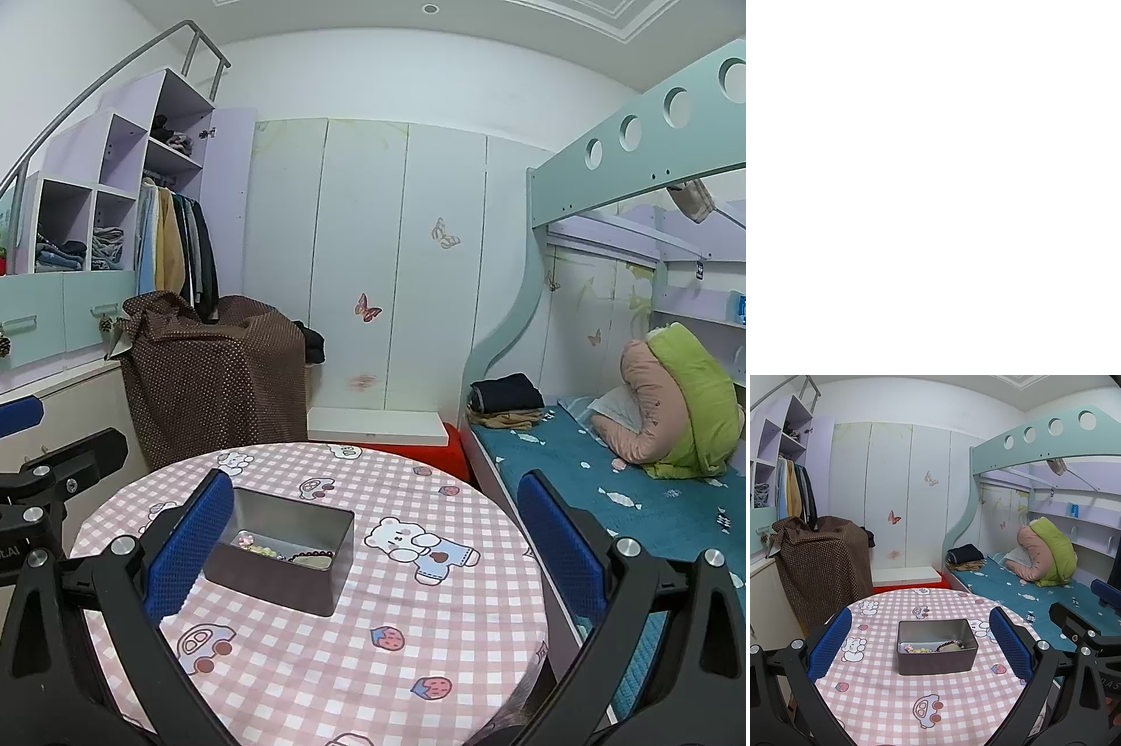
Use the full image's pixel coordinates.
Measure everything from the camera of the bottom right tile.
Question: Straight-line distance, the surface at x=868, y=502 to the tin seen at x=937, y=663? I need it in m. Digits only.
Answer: 1.49

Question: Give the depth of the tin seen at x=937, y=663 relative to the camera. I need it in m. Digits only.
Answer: 0.27

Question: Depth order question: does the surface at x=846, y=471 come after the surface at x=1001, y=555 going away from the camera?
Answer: no

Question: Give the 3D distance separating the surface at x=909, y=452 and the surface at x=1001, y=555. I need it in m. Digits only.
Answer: 1.43

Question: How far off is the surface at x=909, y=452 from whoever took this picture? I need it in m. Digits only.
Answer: 1.41

